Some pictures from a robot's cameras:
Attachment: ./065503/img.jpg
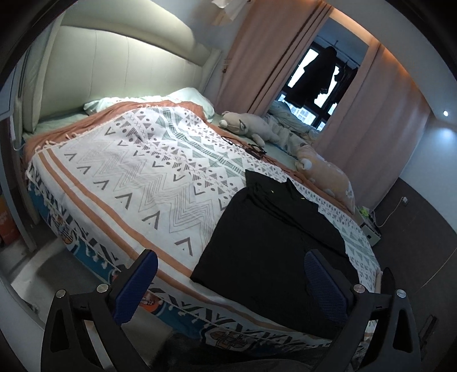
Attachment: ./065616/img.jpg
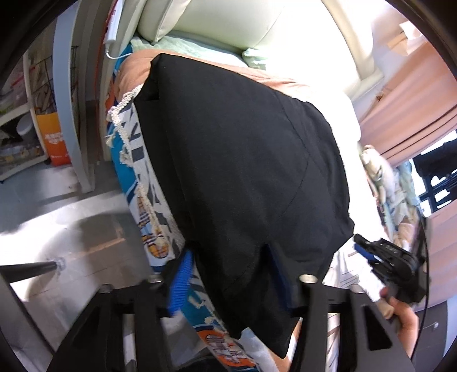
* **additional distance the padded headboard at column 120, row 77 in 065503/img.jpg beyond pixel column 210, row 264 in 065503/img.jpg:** 0.268 meters.
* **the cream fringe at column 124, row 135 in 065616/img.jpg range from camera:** 0.184 meters.
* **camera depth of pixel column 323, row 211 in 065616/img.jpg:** 0.186 meters.
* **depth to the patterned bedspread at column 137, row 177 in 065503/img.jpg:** 0.382 meters.
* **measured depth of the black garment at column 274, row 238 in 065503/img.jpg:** 0.444 meters.
